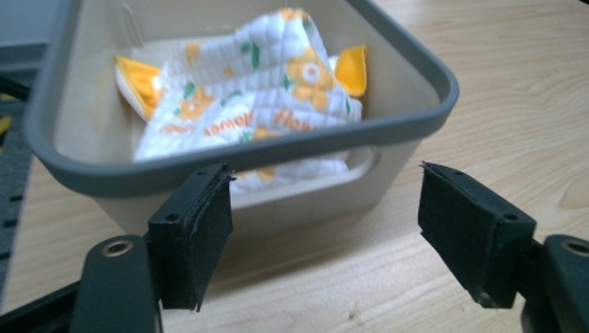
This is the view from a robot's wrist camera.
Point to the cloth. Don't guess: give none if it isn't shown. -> (x=257, y=89)
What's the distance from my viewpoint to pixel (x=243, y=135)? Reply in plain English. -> The depth is 16.3 centimetres.
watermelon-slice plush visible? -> no
